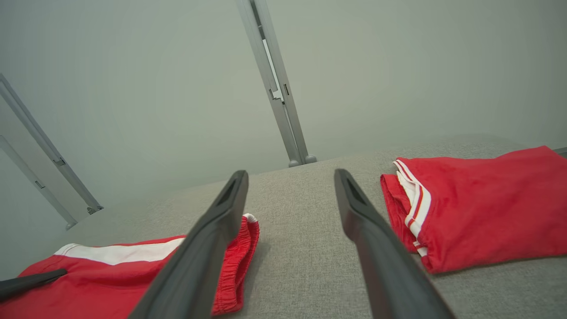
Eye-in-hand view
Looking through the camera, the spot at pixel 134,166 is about 68 centimetres away.
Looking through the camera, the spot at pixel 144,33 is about 49 centimetres away.
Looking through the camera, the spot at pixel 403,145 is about 41 centimetres away.
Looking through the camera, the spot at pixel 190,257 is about 6 centimetres away.
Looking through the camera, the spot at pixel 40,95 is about 60 centimetres away.
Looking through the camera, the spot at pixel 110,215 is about 49 centimetres away.
